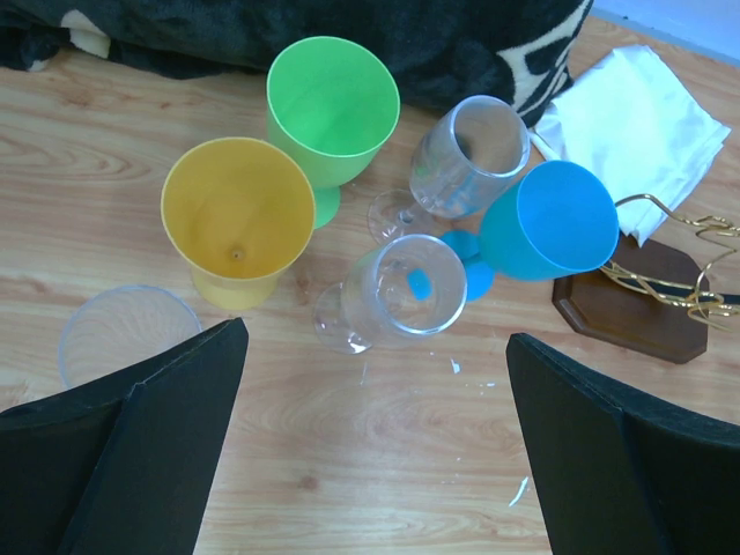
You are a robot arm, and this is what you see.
Input: Is it wrong to say the green cup @ (332,97) isn't to the right of the blue cup @ (555,220)?
Output: No.
Input: To get farther from the yellow cup @ (237,214), which way should the gripper slide sideways in the camera's view, left or right?
Output: Right.
Input: If you walked around to the far side and faced the camera, would the blue cup @ (555,220) be on your right or left relative to the green cup @ (332,97)?
Output: Left.
Input: Suppose a robot drags the yellow cup @ (237,214) a little to the left. Relative to the image, is that away from the centre or toward the centre?
Output: Away from the centre.
